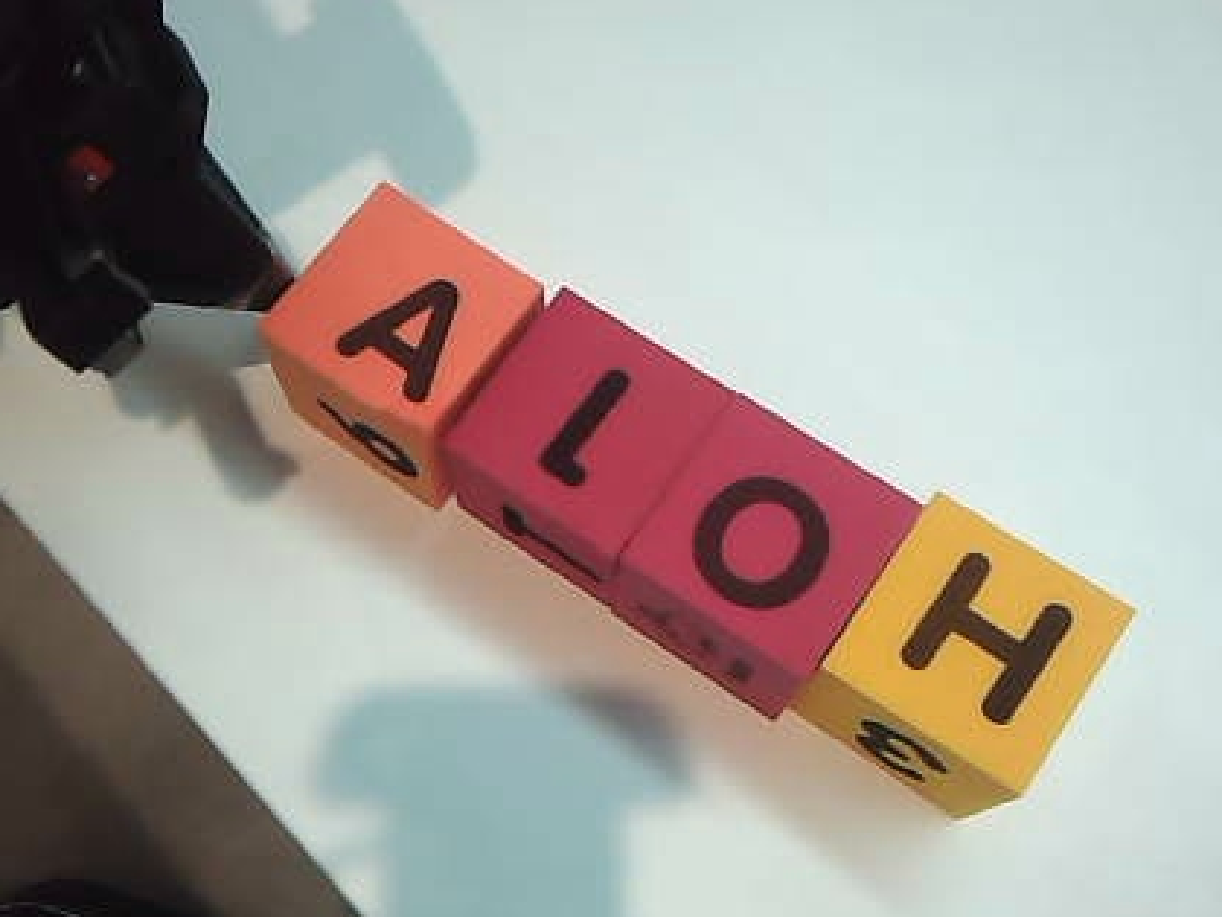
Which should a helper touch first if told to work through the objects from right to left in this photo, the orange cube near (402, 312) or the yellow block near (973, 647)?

The yellow block.

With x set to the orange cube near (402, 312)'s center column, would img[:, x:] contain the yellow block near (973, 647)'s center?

Yes.

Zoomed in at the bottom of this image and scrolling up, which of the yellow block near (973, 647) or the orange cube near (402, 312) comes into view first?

The yellow block.

